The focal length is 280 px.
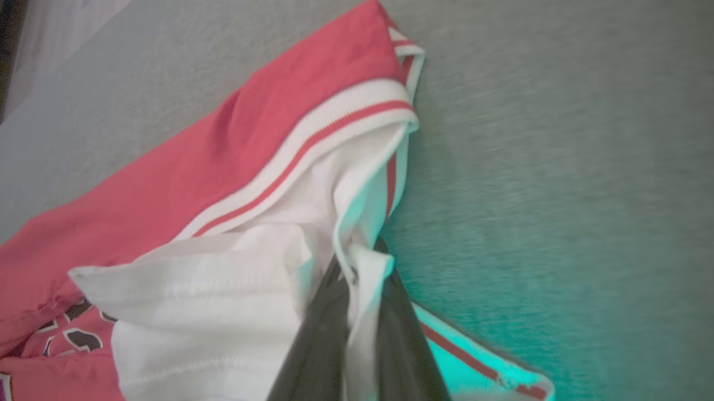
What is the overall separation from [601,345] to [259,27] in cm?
19.4

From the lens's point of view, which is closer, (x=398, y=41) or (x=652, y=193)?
(x=652, y=193)

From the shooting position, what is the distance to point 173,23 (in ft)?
0.559

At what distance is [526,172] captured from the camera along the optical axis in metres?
0.089

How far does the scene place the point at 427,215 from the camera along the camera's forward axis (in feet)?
0.321

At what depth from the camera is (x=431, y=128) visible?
10.1cm

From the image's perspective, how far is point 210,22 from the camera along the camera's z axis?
0.155m

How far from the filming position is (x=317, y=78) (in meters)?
0.103

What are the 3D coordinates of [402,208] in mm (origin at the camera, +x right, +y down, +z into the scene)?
(17, -5, 101)

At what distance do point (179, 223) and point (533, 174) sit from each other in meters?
0.151

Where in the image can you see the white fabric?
(362, 268)

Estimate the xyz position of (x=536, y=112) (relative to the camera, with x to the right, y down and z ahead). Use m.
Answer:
(0.059, -0.036, 0.089)

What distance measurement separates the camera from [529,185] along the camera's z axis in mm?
88

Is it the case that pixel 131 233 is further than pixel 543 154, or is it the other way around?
pixel 131 233

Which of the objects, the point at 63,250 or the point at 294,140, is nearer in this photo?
the point at 294,140

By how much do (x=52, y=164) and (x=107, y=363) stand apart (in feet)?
0.574

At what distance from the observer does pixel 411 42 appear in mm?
105

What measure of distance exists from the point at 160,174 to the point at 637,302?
20.0cm
